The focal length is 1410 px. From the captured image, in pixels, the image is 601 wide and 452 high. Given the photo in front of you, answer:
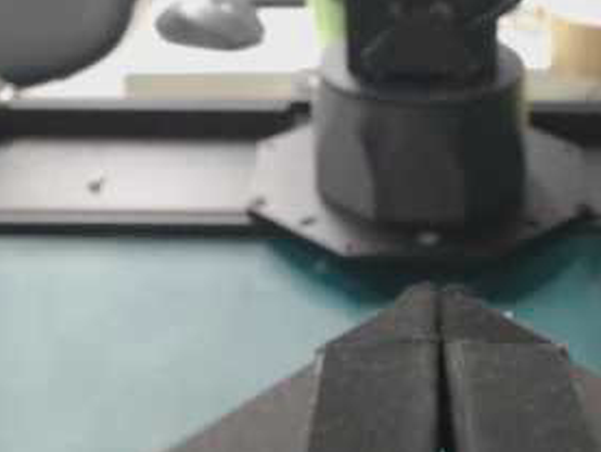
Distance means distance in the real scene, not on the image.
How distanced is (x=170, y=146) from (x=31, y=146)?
0.075 metres

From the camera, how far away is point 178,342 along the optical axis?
0.586 meters

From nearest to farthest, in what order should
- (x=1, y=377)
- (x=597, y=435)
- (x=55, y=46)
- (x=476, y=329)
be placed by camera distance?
(x=597, y=435), (x=476, y=329), (x=1, y=377), (x=55, y=46)

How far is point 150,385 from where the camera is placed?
0.556 m

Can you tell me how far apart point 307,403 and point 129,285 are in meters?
0.520

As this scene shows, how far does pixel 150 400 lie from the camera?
0.546 metres

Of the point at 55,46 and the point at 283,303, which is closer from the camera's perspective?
the point at 283,303

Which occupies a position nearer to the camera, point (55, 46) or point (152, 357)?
point (152, 357)

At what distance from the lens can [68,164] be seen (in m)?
0.757

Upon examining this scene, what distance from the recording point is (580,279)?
59.2 centimetres

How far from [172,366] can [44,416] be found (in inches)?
2.18

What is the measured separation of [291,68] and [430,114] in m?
0.400

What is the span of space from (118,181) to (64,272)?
102 millimetres

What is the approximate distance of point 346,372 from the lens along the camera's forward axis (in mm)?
124

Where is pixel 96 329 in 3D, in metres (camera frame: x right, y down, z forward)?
(-0.085, 0.043, 0.598)

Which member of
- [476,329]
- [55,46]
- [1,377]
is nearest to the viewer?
[476,329]

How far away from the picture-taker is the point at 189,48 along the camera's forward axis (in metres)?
1.015

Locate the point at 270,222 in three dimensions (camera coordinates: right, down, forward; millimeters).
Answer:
(-14, -1, 644)

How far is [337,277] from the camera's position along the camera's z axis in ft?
2.031

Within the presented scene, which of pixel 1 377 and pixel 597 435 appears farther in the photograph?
pixel 1 377

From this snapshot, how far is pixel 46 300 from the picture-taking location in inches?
24.42

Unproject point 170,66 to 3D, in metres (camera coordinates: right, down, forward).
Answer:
(-0.089, -0.109, 0.985)
